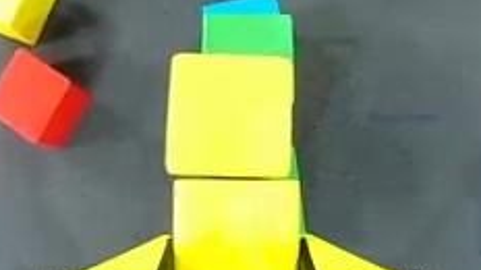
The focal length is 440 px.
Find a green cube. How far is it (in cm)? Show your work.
Pixel: (227, 34)
Edge pixels: (204, 34), (293, 37)
Size in pixels = √((293 - 204)² + (37 - 34)²) = 89 px
Actual size ≈ 2.9 cm
Distance from the camera = focal length × actual size / size in pixels = 440 × 2.9 / 89 = 14.3 cm
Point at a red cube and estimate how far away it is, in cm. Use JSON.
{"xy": [38, 102], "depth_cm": 16.1}
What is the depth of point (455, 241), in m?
0.19
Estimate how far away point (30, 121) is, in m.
0.16
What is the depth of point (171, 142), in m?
0.10
